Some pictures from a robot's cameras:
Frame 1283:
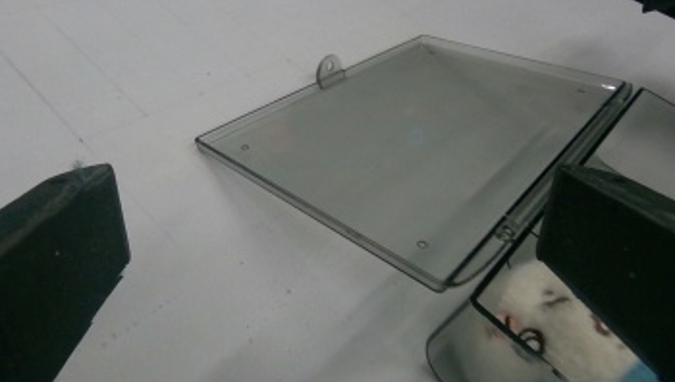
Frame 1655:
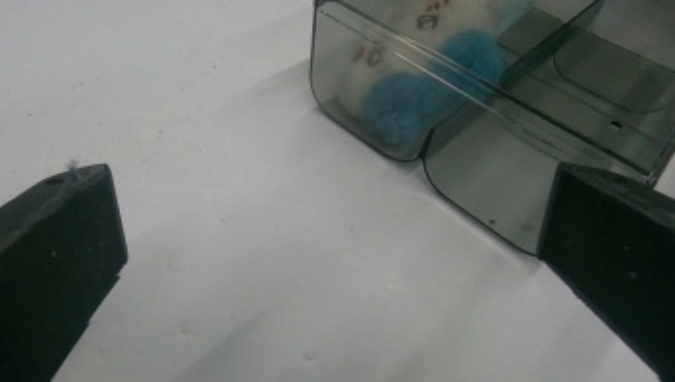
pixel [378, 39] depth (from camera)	147 mm
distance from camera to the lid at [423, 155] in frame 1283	220 mm
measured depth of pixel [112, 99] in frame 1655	175 mm
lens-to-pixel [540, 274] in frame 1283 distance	134 mm
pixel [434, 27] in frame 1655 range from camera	162 mm
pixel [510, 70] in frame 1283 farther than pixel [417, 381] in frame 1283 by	159 mm
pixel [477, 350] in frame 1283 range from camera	121 mm
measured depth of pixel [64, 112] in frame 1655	166 mm
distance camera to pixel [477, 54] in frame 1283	303 mm
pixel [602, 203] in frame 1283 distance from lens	70 mm
